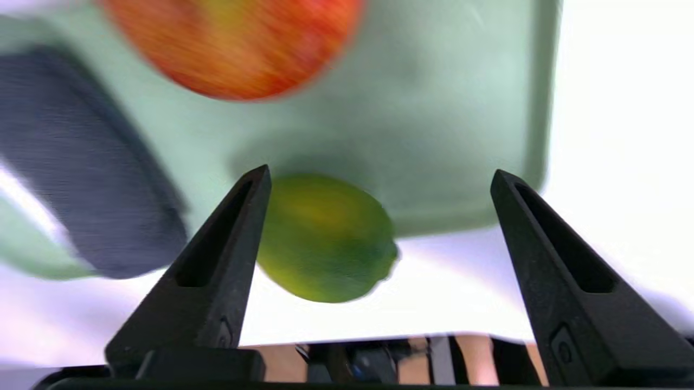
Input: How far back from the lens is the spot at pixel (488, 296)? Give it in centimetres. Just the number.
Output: 26.6
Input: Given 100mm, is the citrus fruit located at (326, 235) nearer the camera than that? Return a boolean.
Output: False
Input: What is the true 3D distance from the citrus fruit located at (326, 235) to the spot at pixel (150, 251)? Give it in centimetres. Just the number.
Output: 10.6
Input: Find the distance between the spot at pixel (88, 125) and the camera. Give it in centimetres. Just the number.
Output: 15.9
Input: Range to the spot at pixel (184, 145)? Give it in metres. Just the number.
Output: 0.201
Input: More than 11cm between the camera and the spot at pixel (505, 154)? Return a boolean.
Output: True
